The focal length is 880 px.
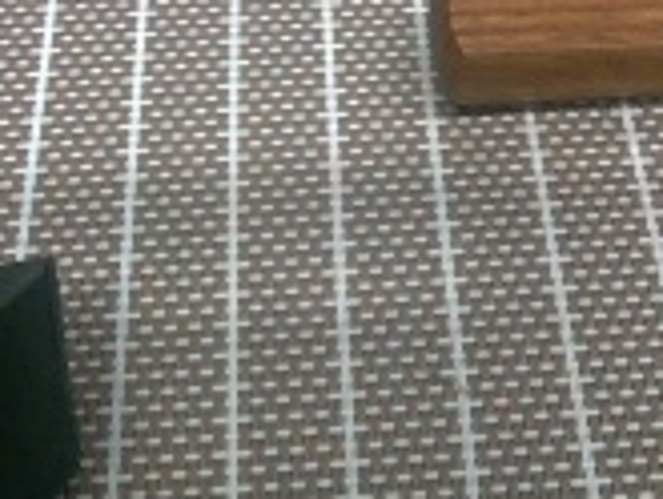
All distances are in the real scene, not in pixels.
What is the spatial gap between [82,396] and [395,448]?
1.41 inches

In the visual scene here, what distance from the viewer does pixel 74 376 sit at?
4.04 inches

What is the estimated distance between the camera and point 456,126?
11.2 cm

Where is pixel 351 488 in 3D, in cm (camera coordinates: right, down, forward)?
(0.2, 2.6, 9.3)

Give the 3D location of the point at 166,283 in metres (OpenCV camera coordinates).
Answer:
(-0.019, 0.004, 0.106)

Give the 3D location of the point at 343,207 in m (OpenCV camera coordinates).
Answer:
(0.002, -0.005, 0.109)

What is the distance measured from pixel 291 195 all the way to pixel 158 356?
0.083 ft

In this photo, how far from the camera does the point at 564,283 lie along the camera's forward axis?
0.102 meters

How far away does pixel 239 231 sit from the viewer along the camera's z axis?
108mm

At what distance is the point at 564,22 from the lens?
0.335 feet

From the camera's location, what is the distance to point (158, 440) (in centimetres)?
9.8

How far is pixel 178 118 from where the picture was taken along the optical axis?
116 millimetres

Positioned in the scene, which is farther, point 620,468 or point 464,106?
point 464,106

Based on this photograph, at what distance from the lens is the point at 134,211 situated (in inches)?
4.36

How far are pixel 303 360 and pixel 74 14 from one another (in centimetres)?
6.1

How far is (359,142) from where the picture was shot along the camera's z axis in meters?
0.113

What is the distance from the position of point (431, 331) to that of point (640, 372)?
0.079 ft

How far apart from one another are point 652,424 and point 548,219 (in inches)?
1.09

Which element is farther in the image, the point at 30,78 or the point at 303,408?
the point at 30,78

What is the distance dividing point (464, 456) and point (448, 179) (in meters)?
0.035
